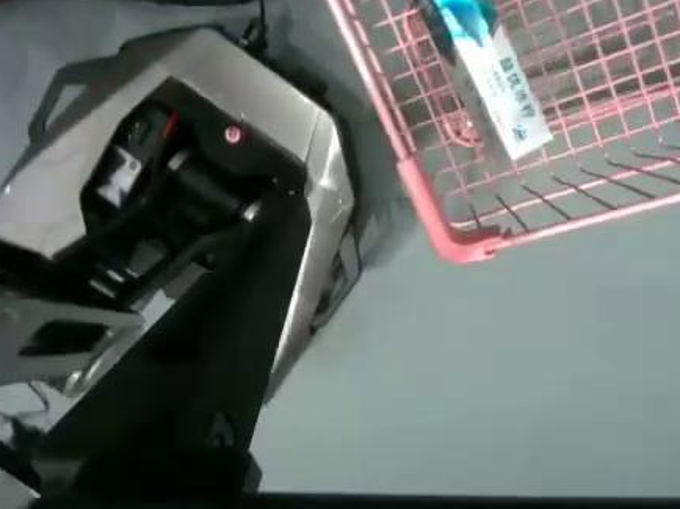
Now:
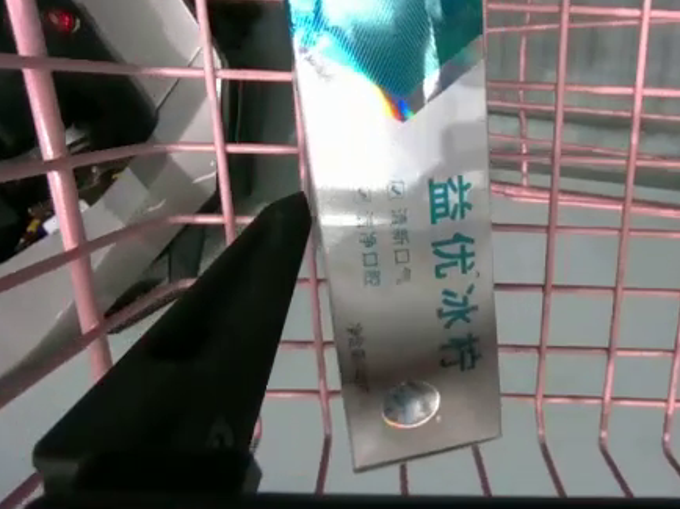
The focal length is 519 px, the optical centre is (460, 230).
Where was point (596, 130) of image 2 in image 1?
[579, 63]
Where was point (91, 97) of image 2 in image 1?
[263, 175]
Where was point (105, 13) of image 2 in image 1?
[257, 120]
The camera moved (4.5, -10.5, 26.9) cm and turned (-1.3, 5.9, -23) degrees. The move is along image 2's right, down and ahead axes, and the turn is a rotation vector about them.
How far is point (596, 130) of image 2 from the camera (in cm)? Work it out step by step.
In image 1: (579, 63)
Lens distortion: small
With the camera's turn undone = (579, 63) rotated by (1.3, -5.9, 23) degrees = (582, 103)
Parallax in y = 103 - 130 = -27 px
Pixels from centre = 103 - 230 = -127 px
Depth = (focal length · move down - pixels from centre · move ahead) / parallax = (519 · (-10.5) - (-127) · 26.9) / (-27) = (-5449.5 - (-3416.3)) / (-27) = -2033.2 / (-27) = 75.3 cm
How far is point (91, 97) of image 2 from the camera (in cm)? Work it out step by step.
In image 1: (263, 175)
Lens distortion: small
With the camera's turn undone = (263, 175) rotated by (1.3, -5.9, 23) degrees = (242, 74)
Parallax in x = 242 - 91 = 151 px
Pixels from centre = 242 - 460 = -218 px
Depth = (focal length · move right - pixels from centre · move ahead) / parallax = (519 · 4.5 - (-218) · 26.9) / 151 = (2335.5 - (-5864.2)) / 151 = 8199.7 / 151 = 54.3 cm
